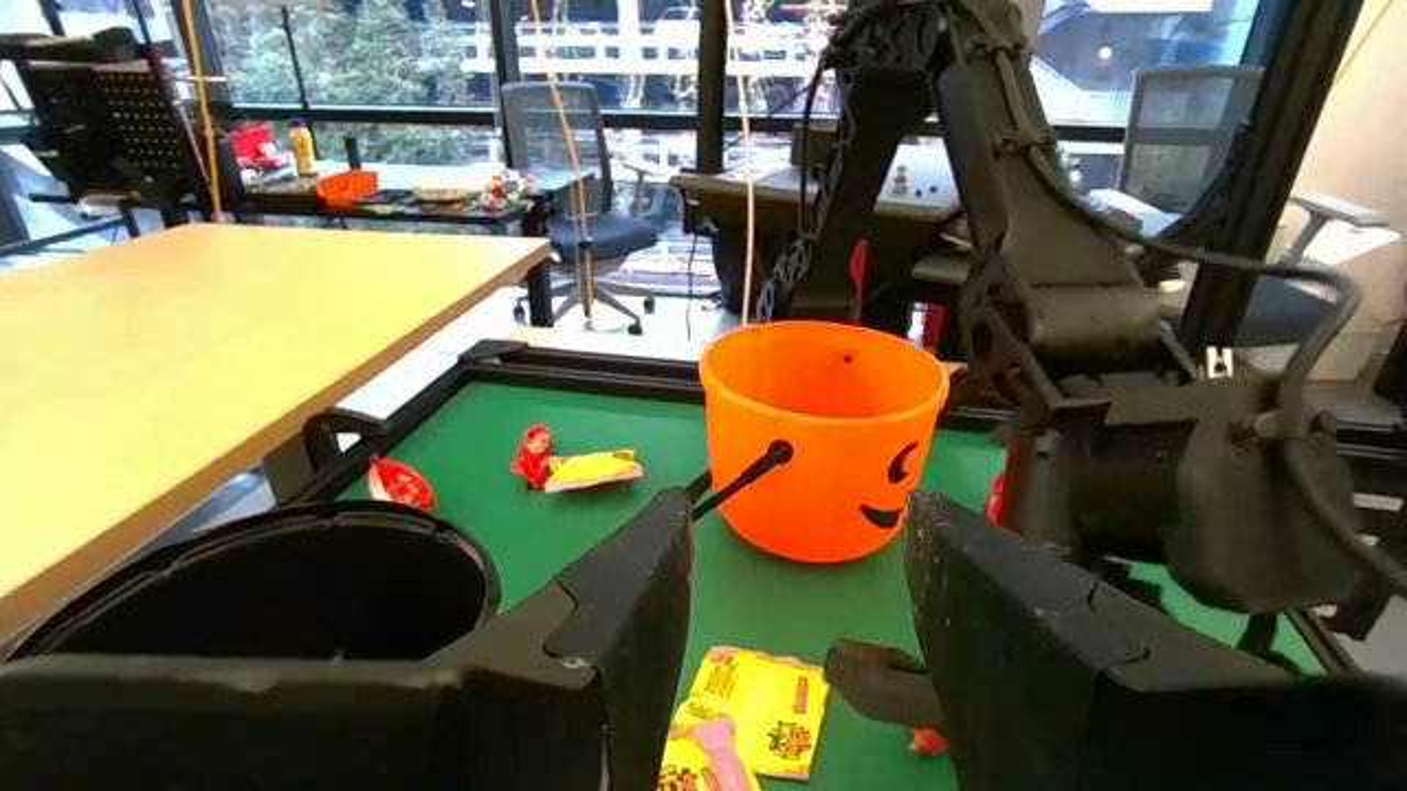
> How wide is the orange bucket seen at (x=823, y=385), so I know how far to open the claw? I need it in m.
0.150 m.
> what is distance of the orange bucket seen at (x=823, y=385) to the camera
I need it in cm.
60.1 cm.
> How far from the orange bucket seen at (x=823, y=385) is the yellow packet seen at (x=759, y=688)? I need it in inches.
10.6 in.
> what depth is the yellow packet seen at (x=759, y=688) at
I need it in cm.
41.2 cm.
